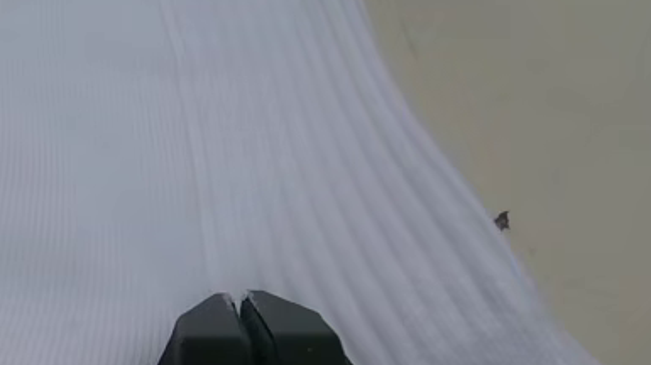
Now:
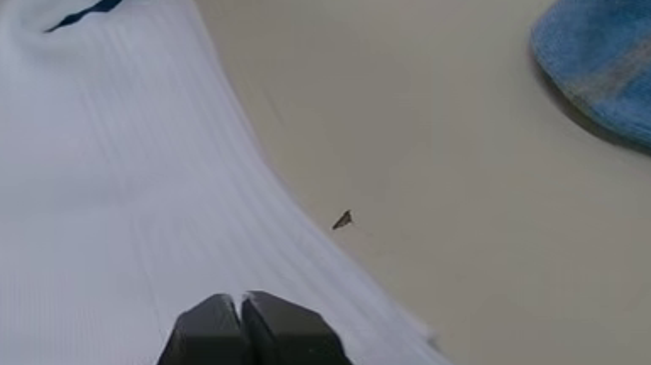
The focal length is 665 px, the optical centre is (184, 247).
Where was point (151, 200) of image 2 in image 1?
[233, 165]
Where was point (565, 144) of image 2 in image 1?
out of view
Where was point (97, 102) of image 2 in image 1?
[174, 14]
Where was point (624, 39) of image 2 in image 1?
out of view
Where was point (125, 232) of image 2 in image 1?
[193, 205]
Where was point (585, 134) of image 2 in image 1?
out of view
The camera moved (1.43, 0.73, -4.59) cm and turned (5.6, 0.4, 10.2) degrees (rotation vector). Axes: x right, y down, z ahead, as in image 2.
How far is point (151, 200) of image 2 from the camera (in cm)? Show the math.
In image 1: (233, 165)
Lens distortion: small
Corrected for the turn = (233, 165) rotated by (-5.6, -0.4, -10.2) degrees = (219, 223)
Disparity in x = 219 − 151 = 68 px
Pixels from centre = 219 − 184 = 35 px
Depth = (focal length × move right − pixels from centre × move ahead) / disparity = (665 × 1.43 − 35 × (-4.59)) / 68 = (950.95 − (-160.65)) / 68 = 1111.6 / 68 = 16.3 cm
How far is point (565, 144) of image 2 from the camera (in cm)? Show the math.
In image 1: out of view, so can't triangulate
Depth by eye ≈ 19.0 cm
